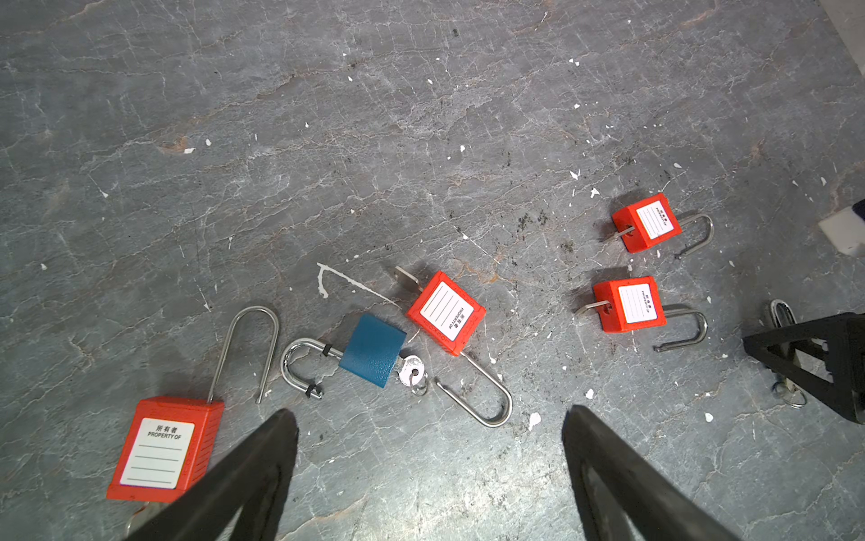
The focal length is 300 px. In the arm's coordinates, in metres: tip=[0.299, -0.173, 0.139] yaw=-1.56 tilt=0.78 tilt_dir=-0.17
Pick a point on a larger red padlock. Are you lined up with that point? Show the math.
Larger red padlock: at (158, 450)
Where the gripper would land if lowered straight down: (396, 390)
Offset right in the image ≈ -0.131 m
Offset up in the image ≈ -0.025 m
Image right, in the arm's axes = (cos(yaw), sin(yaw)) = (cos(-1.56), sin(-1.56)) = (0.011, -1.000)
Image up, in the arm's axes = (-sin(yaw), cos(yaw)) = (1.000, 0.011)
Move = offset right × image right + offset up × image up = -0.131 × (0.011, -1.000) + (-0.025) × (1.000, 0.011) = (-0.026, 0.131) m
Target = tip + move = (0.299, -0.173) + (-0.026, 0.131) = (0.273, -0.042) m
Distance to move = √((-0.026)² + 0.131²) = 0.134 m
Lined up (within 0.02 m)? 0.134 ≥ 0.02, so no
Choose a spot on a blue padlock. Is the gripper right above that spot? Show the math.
Blue padlock: at (372, 350)
Where the gripper would land if lowered straight down: (396, 390)
Offset right in the image ≈ -0.019 m
Offset up in the image ≈ 0.025 m
Image right, in the arm's axes = (cos(yaw), sin(yaw)) = (cos(-1.56), sin(-1.56)) = (0.011, -1.000)
Image up, in the arm's axes = (-sin(yaw), cos(yaw)) = (1.000, 0.011)
Move = offset right × image right + offset up × image up = -0.019 × (0.011, -1.000) + 0.025 × (1.000, 0.011) = (0.025, 0.019) m
Target = tip + move = (0.299, -0.173) + (0.025, 0.019) = (0.324, -0.154) m
Distance to move = √(0.025² + 0.019²) = 0.031 m
Lined up (within 0.02 m)? 0.031 ≥ 0.02, so no
